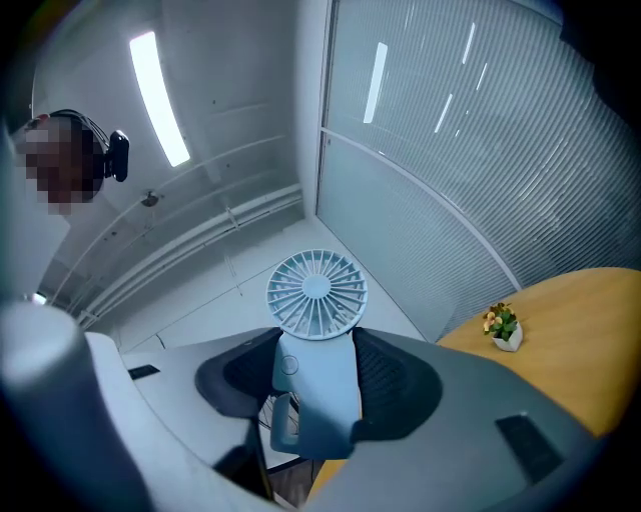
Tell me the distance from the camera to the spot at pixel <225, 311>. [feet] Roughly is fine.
5 ft
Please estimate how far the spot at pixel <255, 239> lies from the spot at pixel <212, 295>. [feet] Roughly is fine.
3 ft
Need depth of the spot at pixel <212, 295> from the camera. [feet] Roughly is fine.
6 ft
